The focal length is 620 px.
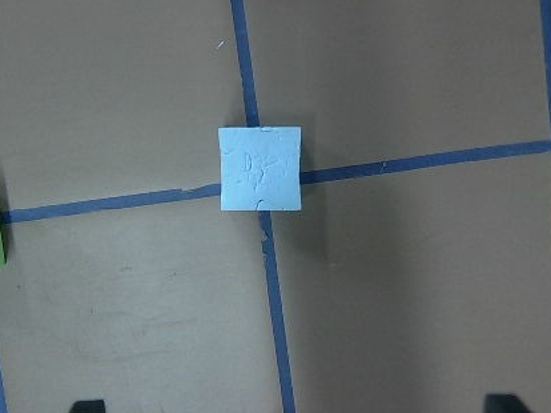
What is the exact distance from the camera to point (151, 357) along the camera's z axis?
507 mm

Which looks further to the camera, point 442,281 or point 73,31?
point 442,281

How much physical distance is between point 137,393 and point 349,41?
0.333 metres

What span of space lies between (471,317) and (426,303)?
0.039 meters

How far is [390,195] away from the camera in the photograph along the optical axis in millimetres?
499

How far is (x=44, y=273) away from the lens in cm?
49.5

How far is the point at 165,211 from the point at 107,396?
0.533 feet

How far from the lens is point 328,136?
492 mm

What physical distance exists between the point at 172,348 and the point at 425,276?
8.43 inches

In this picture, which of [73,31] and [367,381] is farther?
[367,381]

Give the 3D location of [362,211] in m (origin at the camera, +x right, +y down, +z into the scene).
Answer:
(0.070, 0.004, 0.500)

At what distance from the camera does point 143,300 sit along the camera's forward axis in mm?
501

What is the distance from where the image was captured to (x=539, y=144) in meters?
0.499

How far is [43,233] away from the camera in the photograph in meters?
0.491

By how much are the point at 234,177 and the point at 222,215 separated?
0.071 m

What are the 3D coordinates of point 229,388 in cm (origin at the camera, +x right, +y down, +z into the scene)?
(-3.8, 15.0, 51.3)

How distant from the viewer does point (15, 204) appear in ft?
1.600

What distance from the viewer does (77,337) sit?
0.503 m

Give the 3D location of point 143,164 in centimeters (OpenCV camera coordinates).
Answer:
(-10.6, -3.4, 48.8)

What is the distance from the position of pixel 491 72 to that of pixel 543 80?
1.62 inches
